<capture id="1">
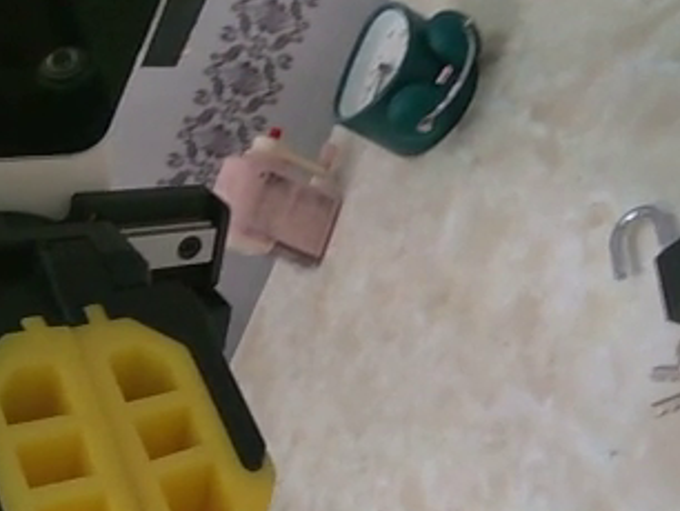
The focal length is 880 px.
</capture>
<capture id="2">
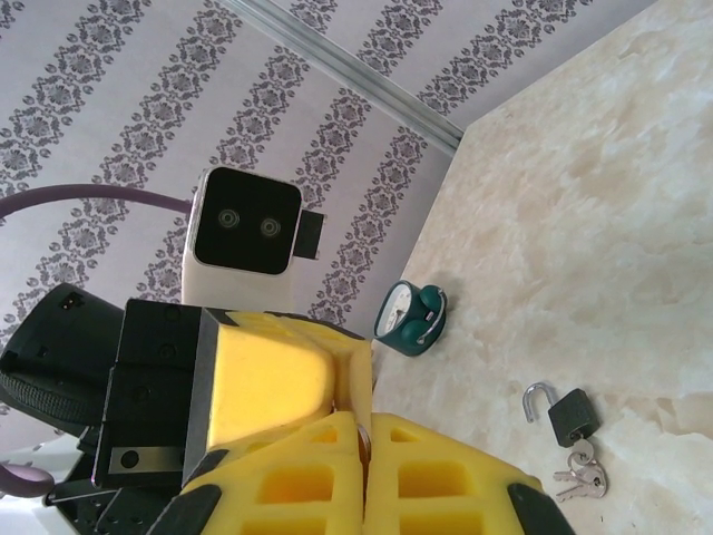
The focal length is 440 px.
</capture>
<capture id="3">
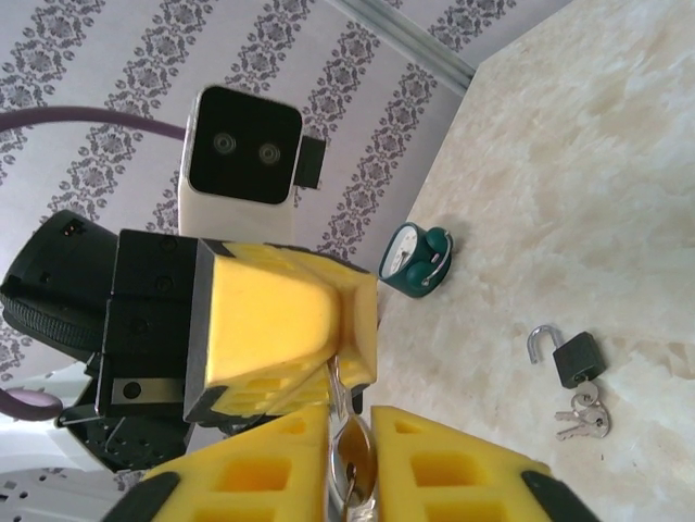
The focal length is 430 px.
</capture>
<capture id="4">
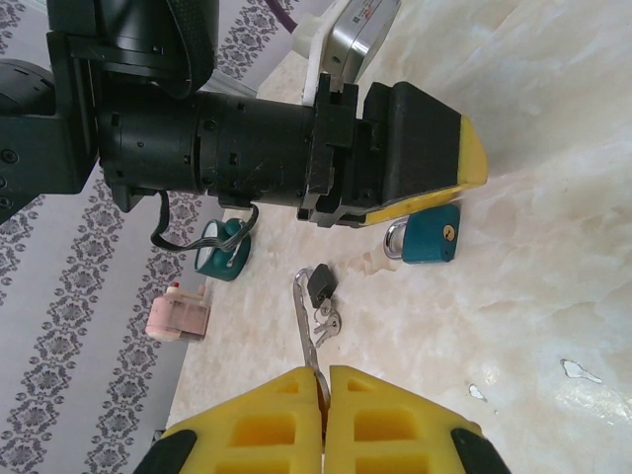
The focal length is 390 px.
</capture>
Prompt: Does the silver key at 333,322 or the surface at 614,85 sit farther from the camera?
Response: The silver key at 333,322

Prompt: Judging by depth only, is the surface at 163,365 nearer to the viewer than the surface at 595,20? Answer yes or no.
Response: No

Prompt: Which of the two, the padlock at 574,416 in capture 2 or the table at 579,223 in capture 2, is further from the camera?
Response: The table

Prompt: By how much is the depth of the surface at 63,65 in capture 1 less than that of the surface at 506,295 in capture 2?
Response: 12.4 inches

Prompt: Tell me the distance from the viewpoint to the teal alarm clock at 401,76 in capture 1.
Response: About 20.4 inches

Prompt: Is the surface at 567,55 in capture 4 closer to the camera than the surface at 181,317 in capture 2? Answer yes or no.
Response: No

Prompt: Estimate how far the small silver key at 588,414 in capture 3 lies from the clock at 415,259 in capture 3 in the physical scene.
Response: About 10.5 inches

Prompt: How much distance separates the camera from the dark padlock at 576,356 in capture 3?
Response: About 11.6 inches

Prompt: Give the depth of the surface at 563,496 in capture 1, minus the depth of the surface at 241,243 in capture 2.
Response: 6.7 inches

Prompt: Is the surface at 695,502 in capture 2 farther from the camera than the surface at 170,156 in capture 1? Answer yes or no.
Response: No

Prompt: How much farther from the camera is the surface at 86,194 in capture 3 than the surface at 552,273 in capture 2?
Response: 9.8 inches

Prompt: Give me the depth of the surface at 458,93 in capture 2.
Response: About 30.1 inches

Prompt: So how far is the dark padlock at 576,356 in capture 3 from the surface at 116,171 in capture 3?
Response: About 26.6 inches

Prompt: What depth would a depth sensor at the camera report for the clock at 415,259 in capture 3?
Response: About 20.1 inches

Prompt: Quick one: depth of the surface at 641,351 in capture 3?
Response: About 10.5 inches

